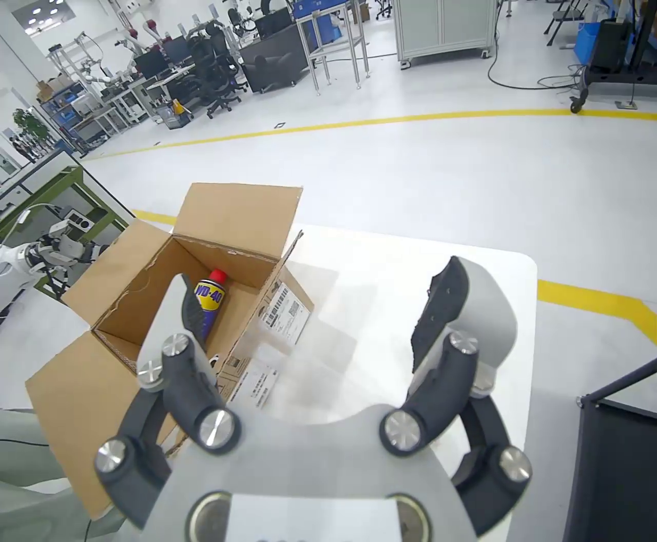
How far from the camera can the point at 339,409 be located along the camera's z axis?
378 millimetres

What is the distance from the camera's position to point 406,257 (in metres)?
0.50

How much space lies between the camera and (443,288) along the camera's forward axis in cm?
9.3

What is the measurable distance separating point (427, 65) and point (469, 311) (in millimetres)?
3533

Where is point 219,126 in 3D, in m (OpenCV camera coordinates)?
(-1.419, -1.934, 3.412)

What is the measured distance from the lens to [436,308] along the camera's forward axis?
0.09m

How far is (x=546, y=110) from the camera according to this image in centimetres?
156.4

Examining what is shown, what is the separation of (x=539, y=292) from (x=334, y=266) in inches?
36.99

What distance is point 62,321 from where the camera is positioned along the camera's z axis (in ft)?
5.79

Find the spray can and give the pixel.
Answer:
(207, 302)

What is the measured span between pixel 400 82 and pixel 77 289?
3133mm

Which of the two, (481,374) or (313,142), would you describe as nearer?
(481,374)

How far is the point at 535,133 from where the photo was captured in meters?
1.47

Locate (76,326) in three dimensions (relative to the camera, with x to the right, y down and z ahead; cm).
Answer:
(-174.5, 46.6, 166.7)

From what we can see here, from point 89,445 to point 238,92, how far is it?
198.55 inches

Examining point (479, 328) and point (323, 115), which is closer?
point (479, 328)

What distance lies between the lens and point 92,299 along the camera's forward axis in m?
0.46

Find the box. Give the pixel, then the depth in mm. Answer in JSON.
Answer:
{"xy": [128, 287], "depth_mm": 468}

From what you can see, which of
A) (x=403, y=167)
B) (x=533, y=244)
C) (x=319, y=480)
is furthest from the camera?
(x=403, y=167)
